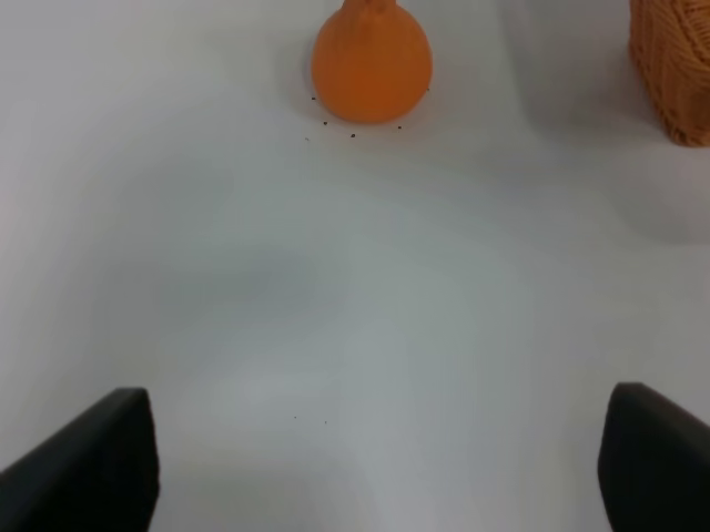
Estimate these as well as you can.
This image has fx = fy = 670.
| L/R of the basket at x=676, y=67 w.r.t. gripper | Right. |
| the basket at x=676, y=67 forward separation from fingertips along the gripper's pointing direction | 30 cm. |
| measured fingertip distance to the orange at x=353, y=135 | 37 cm. |
